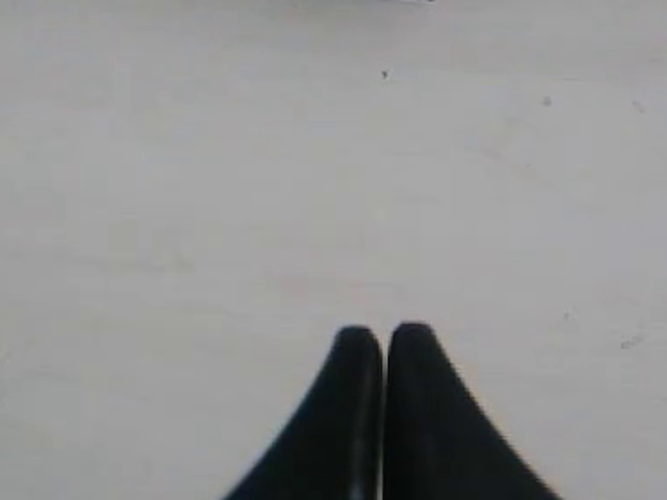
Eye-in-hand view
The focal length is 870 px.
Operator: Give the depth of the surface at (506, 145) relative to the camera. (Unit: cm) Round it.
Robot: 38
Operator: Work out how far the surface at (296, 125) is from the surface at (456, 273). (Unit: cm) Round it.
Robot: 10
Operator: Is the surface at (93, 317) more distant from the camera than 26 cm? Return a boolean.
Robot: true
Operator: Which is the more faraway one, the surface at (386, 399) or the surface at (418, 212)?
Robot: surface at (418, 212)
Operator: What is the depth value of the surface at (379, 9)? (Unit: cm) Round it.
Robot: 41
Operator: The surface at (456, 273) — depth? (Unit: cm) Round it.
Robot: 37
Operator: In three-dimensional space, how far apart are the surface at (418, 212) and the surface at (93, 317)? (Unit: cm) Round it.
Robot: 16
